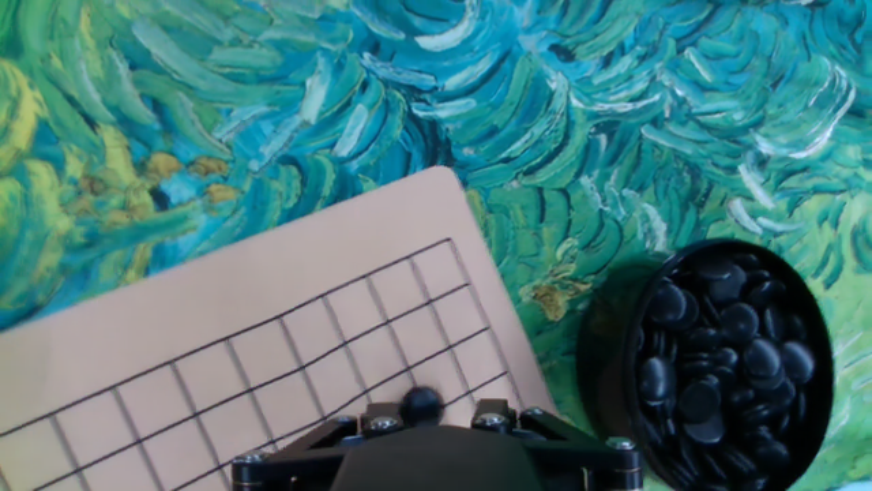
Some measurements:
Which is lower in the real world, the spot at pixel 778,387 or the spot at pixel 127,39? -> spot at pixel 127,39
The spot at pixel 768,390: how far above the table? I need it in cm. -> 3.6
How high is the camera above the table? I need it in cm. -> 27.5
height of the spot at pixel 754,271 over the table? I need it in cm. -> 3.9
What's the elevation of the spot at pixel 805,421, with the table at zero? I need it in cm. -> 4.3
